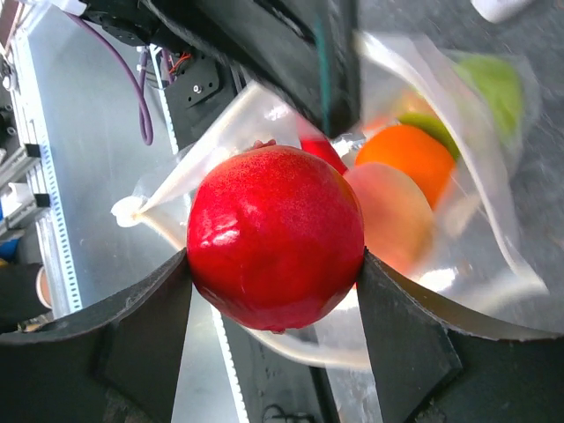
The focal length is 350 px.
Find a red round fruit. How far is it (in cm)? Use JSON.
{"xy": [275, 236], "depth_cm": 11.5}
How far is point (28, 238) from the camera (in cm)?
77.2
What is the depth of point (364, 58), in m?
0.115
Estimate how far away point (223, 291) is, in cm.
12.2
